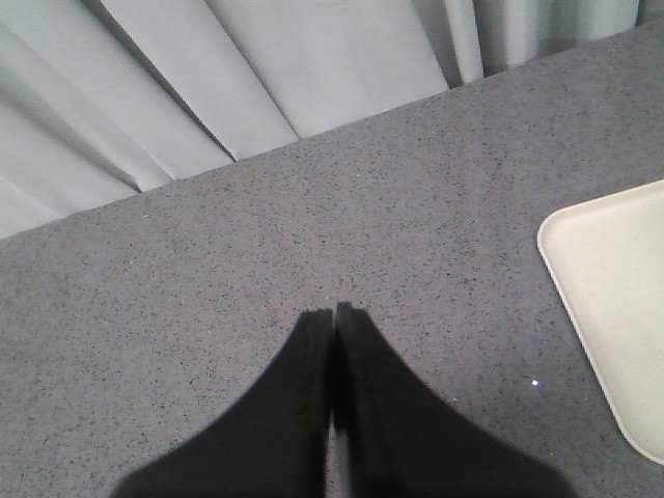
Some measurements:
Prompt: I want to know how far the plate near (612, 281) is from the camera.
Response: 43.0cm

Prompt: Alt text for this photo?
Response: A speckled dark grey surface with a pale rounded-corner item at the right and white folded material along the top.

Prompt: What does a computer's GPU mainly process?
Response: Graphics and parallel computations

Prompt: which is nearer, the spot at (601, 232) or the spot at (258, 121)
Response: The spot at (601, 232)

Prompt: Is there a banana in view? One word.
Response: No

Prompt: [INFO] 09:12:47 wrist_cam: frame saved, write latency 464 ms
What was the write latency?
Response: The write latency was 464 ms.

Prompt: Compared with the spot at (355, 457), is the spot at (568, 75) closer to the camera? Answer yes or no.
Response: No

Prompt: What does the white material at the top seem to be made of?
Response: It seems to be made of fabric, hanging in folds like a curtain.

